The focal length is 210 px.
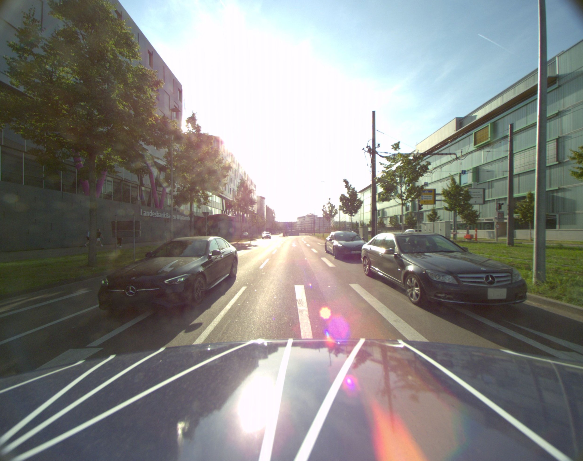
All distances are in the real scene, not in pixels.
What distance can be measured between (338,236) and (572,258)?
37.8ft

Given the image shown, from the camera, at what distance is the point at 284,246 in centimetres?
2182

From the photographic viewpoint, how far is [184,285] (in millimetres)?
4185

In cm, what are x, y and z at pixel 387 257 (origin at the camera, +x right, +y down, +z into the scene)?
(229, 66, 506)

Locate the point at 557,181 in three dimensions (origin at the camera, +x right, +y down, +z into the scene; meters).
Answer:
(37.99, -6.90, 30.54)

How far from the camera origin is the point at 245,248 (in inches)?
819

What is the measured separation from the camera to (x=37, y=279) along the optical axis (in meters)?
7.89

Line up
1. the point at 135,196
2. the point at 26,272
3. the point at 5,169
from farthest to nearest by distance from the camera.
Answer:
the point at 135,196 → the point at 5,169 → the point at 26,272

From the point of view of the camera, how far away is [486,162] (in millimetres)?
41334

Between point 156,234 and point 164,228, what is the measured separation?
203cm

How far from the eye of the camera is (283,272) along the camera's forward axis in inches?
335

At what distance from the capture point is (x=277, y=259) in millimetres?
12574

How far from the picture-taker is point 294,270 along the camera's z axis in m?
8.86

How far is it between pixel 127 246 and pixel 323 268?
23.1m

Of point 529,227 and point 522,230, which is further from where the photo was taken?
point 522,230

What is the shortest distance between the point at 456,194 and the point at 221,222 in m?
52.9

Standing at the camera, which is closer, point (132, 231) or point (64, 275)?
point (64, 275)

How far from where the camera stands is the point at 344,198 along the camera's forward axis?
21325mm

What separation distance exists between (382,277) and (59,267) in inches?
568

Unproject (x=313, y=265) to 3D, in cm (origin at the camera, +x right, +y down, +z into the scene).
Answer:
(107, 166, 1014)

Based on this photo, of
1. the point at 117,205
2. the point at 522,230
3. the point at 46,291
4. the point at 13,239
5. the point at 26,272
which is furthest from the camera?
the point at 522,230

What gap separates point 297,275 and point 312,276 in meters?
0.58

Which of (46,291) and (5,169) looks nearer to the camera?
(46,291)
